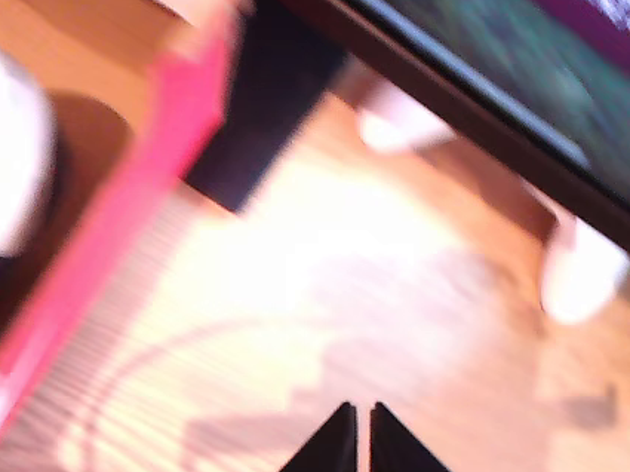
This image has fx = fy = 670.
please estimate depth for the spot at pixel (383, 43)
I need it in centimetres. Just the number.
21.9

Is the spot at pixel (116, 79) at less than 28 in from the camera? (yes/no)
yes

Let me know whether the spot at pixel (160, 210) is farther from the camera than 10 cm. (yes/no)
yes

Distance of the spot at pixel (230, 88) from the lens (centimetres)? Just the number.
33.1

